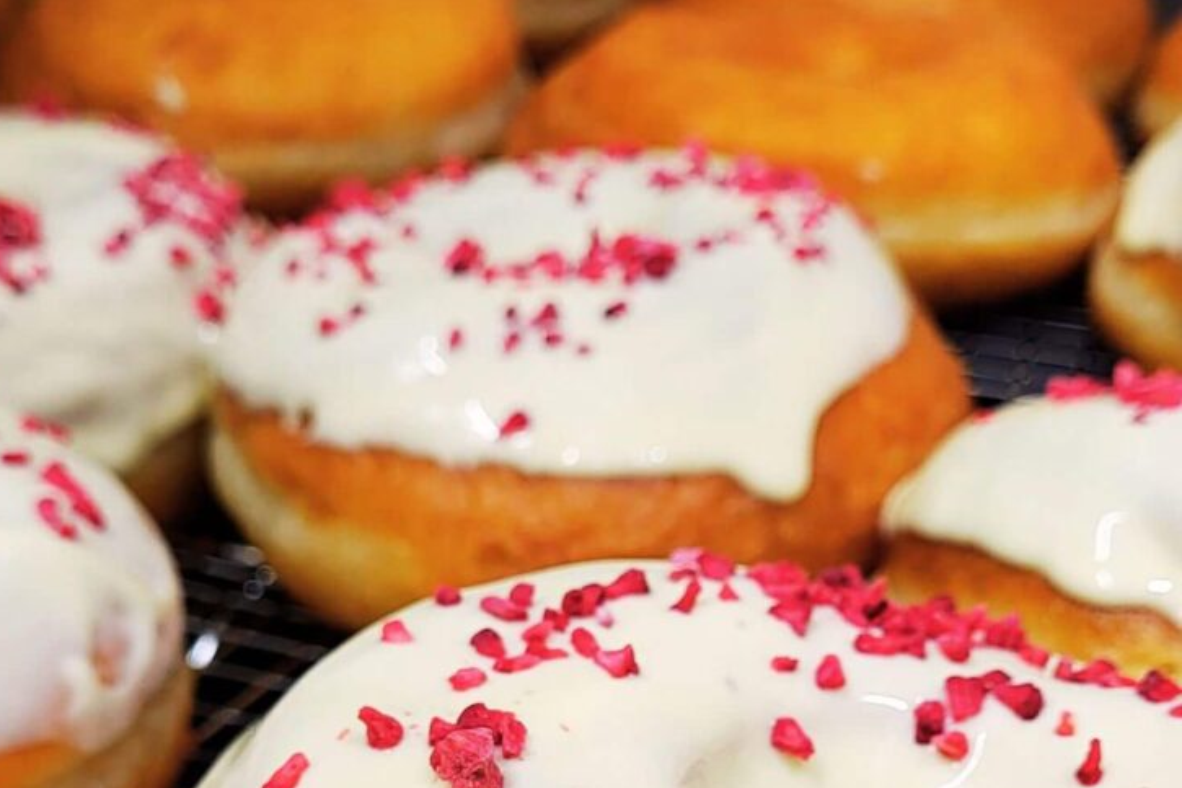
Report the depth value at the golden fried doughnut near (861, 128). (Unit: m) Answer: ~0.458 metres
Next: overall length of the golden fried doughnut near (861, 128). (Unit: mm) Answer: ~90 millimetres
